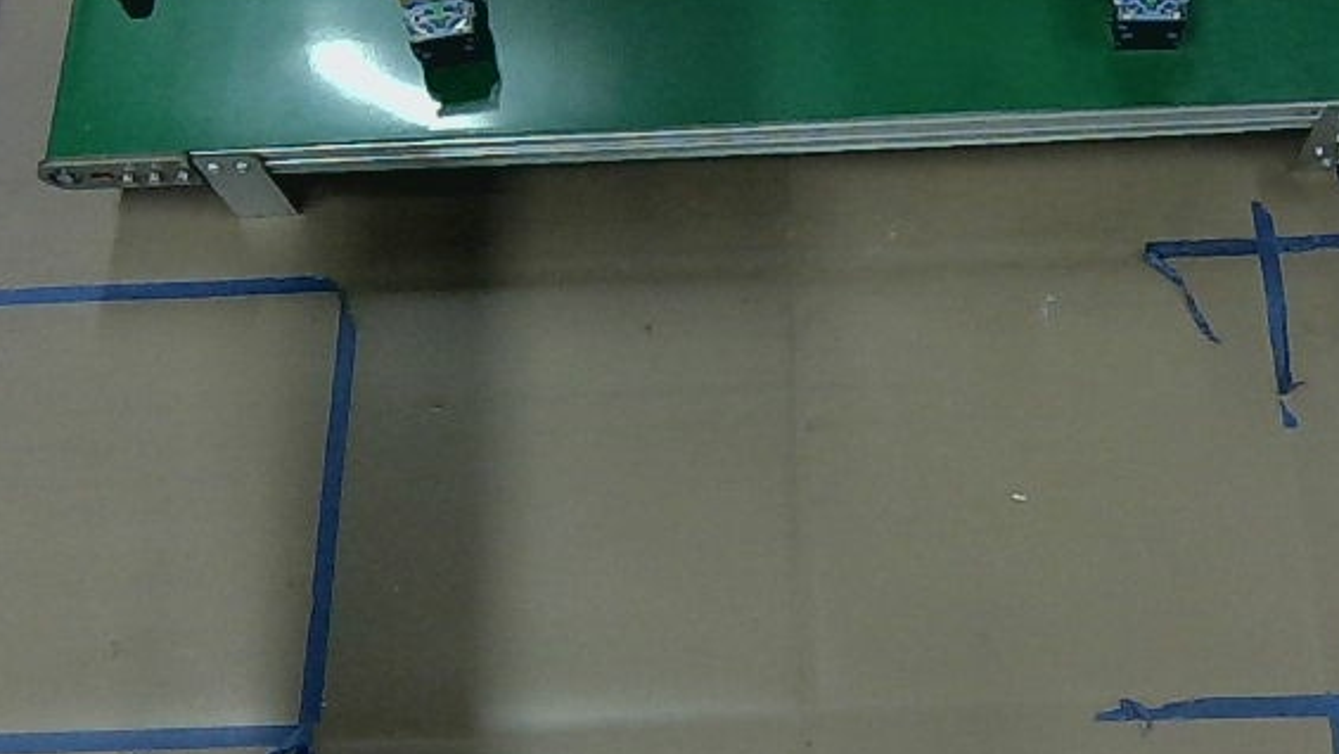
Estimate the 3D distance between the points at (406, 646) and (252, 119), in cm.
28.4
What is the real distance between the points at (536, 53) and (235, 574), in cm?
30.7
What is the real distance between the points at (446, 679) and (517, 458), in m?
0.115
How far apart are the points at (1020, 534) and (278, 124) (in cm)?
43.5
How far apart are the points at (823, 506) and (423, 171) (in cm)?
28.8
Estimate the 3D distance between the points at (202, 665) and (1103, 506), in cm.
45.1
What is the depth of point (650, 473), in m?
0.839
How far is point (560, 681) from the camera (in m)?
0.800
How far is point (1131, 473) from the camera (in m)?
0.830
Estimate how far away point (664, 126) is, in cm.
84.9
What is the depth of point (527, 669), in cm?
80.2
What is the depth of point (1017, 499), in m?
0.826
